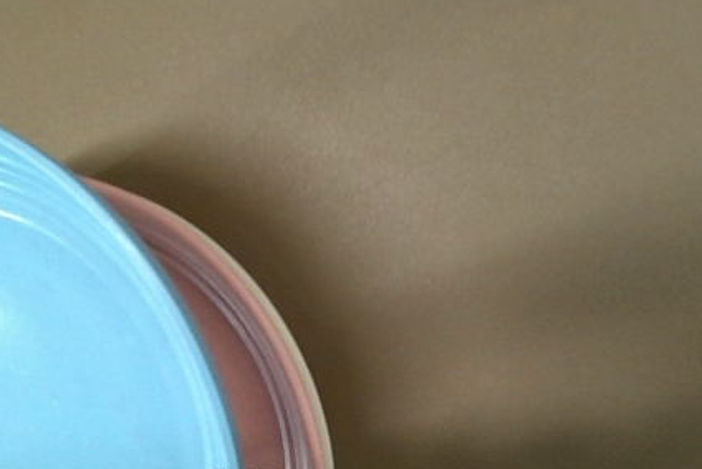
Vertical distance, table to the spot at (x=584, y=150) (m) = 0.000
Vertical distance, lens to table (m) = 0.208
